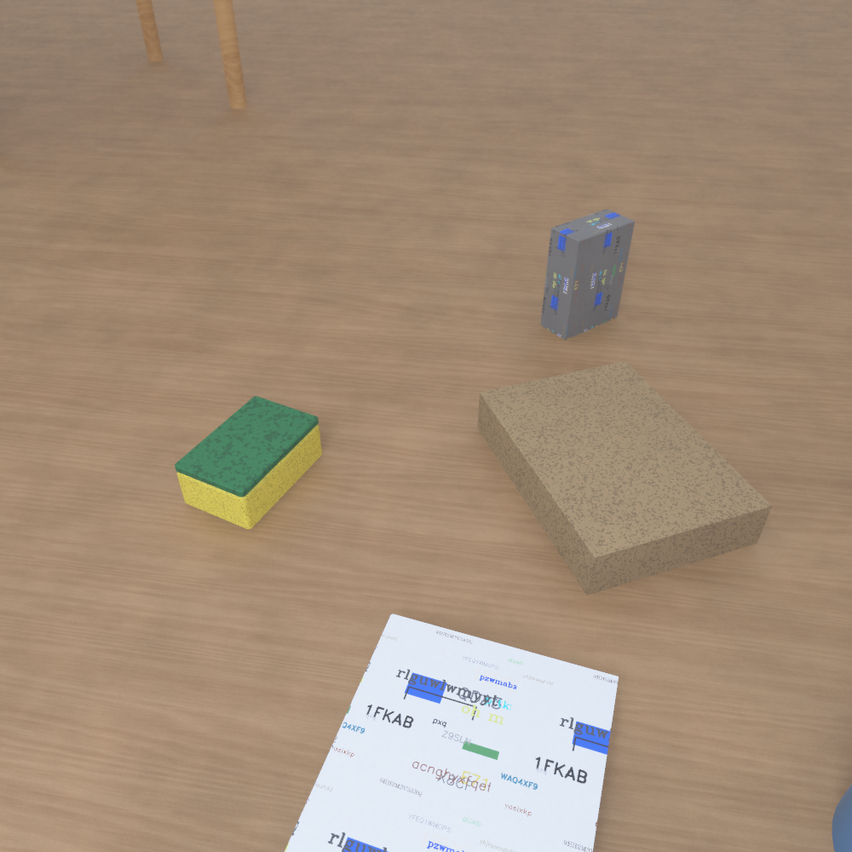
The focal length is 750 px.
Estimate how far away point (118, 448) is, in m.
0.55
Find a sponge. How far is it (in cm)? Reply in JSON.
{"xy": [250, 461], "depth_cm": 48.3}
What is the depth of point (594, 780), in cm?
33.6
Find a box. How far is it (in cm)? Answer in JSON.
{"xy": [585, 273], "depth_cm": 63.0}
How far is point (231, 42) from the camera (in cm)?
114.4
